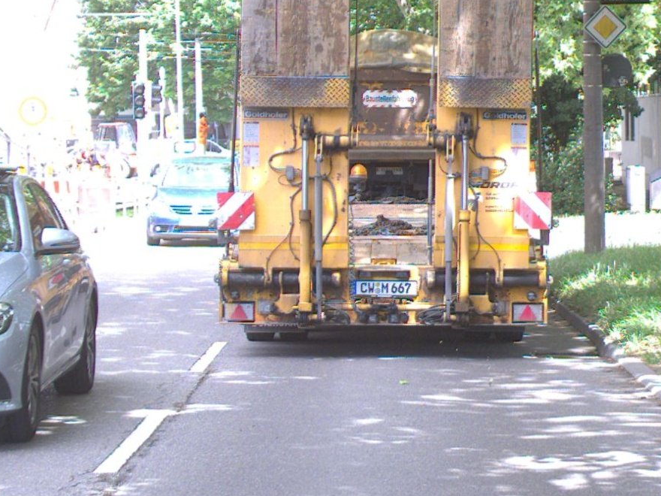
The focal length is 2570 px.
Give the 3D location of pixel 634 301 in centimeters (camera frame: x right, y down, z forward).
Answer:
(274, 48, 2313)

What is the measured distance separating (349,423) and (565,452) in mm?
1975

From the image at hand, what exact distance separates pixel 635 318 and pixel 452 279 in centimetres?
286

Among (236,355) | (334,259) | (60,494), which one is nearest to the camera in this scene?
(60,494)

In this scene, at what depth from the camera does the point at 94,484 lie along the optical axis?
41.1ft

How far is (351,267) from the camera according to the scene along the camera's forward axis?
63.4ft

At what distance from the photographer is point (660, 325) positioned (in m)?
20.4

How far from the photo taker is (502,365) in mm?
19946

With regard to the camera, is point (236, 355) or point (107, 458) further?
point (236, 355)

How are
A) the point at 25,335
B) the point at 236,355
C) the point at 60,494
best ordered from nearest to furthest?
the point at 60,494 → the point at 25,335 → the point at 236,355

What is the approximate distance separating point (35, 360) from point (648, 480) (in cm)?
346

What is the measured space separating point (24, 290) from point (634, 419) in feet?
12.9

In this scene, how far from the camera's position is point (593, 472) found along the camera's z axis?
1307 cm

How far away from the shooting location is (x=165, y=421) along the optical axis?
50.8ft

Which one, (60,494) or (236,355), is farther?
(236,355)

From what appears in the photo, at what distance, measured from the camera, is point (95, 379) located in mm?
17076

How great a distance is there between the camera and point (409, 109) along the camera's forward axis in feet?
99.6

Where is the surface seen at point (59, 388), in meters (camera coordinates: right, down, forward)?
(-1.48, 0.76, 14.21)

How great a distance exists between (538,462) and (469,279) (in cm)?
601

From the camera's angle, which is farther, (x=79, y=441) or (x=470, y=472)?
(x=79, y=441)

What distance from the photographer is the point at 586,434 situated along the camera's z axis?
14998mm

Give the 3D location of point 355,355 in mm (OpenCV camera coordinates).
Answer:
(207, 870, 20893)

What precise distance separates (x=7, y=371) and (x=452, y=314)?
6265mm
